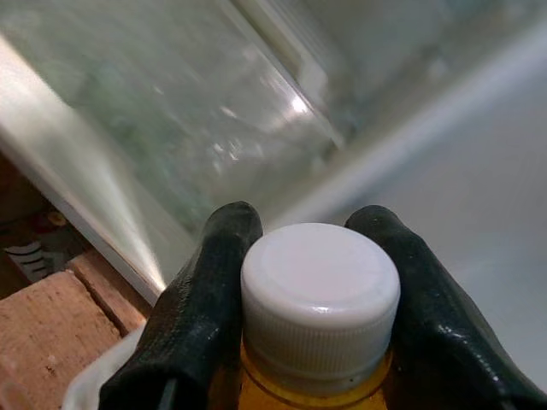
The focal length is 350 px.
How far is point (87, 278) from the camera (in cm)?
32.9
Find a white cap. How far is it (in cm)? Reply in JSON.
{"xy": [320, 285], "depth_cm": 5.9}
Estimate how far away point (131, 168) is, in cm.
37.3
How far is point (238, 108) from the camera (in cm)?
34.8
